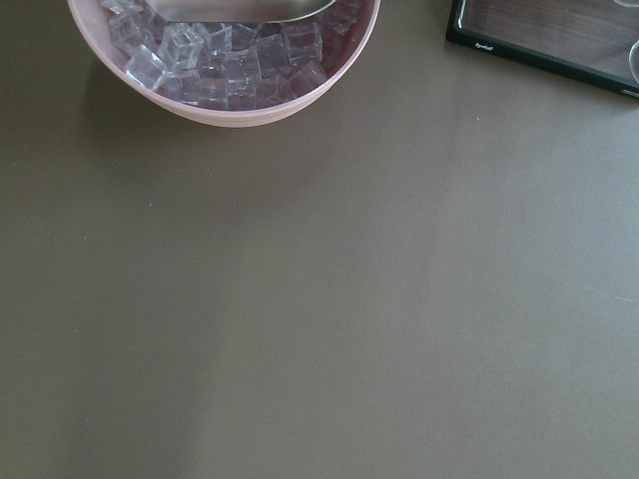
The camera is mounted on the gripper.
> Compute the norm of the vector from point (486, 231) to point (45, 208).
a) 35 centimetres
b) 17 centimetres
a
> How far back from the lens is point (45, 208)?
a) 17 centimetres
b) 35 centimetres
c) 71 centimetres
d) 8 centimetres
b
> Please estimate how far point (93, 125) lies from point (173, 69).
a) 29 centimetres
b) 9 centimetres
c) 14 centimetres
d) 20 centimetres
b
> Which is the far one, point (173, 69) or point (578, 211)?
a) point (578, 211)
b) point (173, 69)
a
